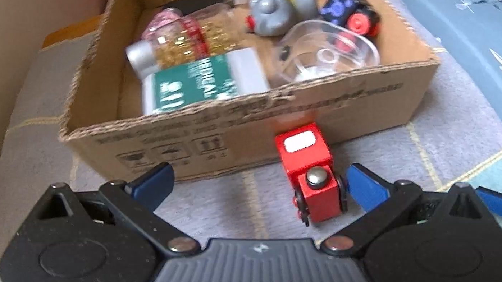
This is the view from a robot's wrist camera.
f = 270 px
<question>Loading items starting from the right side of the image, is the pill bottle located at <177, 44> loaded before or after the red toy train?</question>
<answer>after</answer>
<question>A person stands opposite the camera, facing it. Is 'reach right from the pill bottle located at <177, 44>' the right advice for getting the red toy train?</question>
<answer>no</answer>
